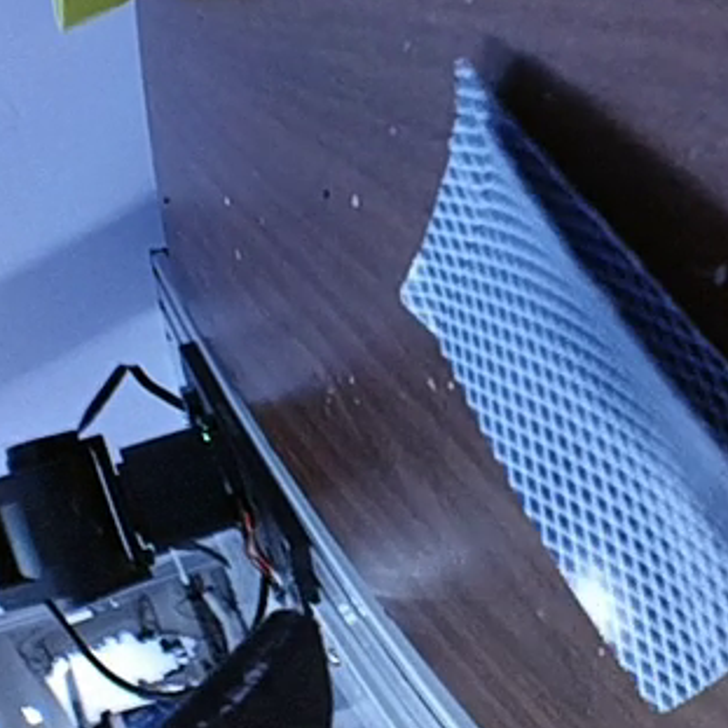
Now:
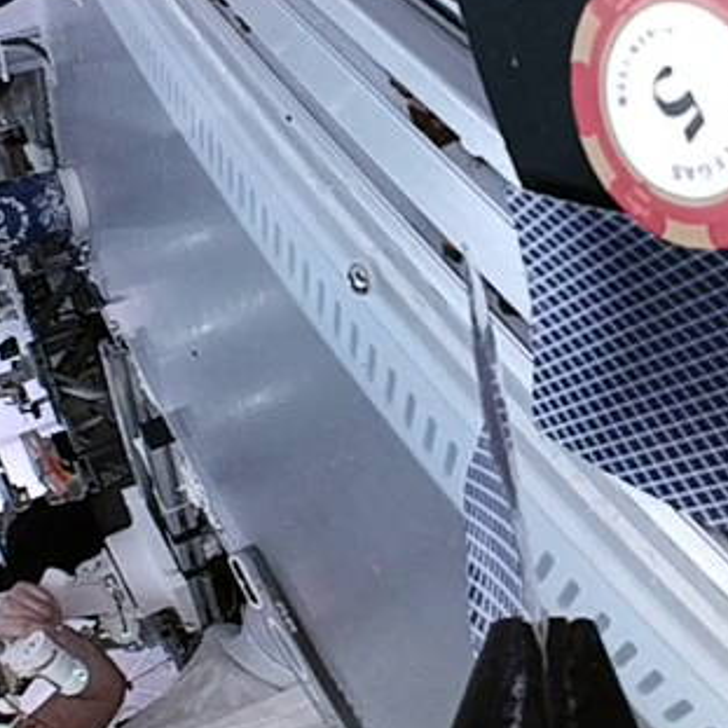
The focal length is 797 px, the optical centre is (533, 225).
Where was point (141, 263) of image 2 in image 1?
out of view
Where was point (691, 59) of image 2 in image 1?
out of view
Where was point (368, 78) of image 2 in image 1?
out of view
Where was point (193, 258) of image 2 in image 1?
out of view
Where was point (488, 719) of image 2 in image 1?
on the gripper
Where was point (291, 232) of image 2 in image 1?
out of view
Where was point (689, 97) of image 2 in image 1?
out of view
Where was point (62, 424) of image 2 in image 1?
hidden
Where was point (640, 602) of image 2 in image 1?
out of view
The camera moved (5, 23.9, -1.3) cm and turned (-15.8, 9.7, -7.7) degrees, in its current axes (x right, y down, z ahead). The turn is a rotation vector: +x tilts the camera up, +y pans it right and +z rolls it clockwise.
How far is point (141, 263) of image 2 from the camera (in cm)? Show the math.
In image 1: out of view, so can't triangulate
Depth ≈ 51.3 cm
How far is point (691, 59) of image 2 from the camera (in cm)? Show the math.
In image 1: out of view, so can't triangulate
Depth ≈ 9.7 cm
